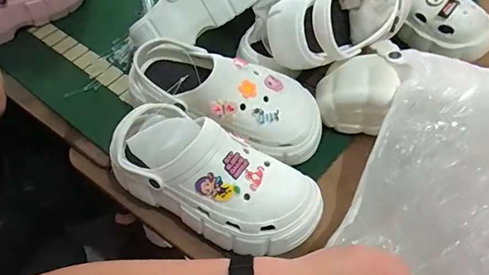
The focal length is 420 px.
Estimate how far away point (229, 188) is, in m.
0.444
